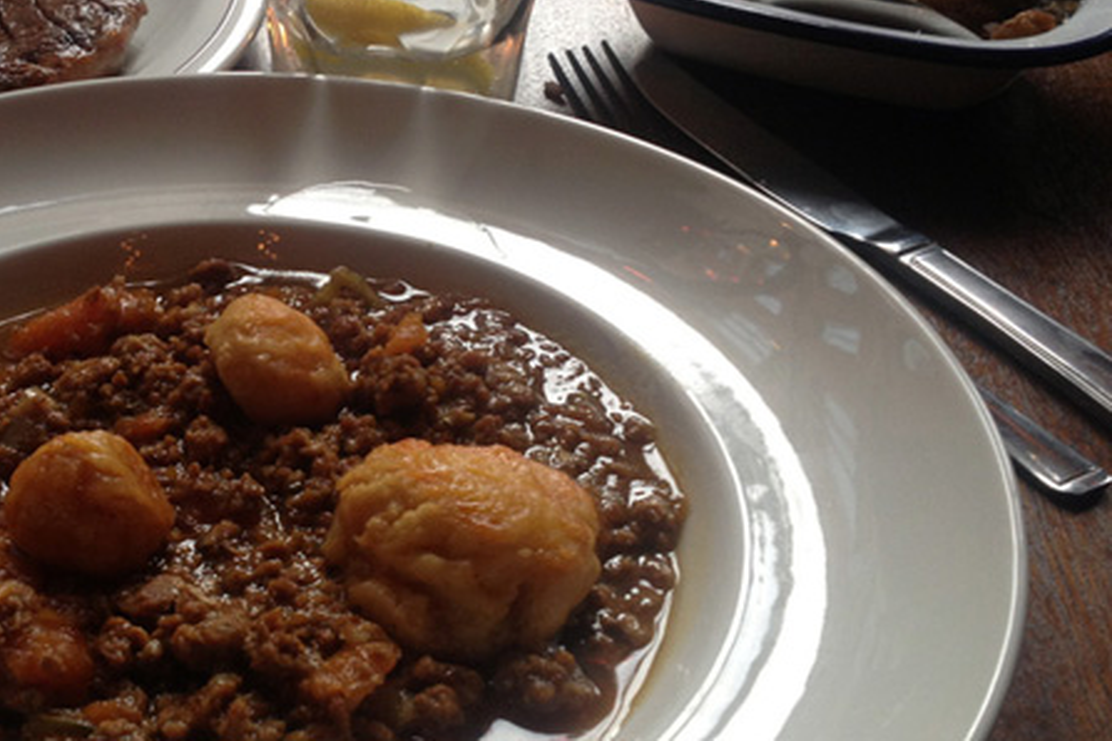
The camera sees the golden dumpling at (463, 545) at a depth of thirty-nine centimetres.
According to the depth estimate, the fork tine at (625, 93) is fifty-four centimetres from the camera.
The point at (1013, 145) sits fifty-three centimetres from the camera.
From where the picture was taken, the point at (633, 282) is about forty-six centimetres away.
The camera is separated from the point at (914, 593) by thirty-nine centimetres.
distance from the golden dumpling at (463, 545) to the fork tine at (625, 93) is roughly twenty centimetres
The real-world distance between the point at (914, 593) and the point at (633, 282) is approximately ten centimetres.
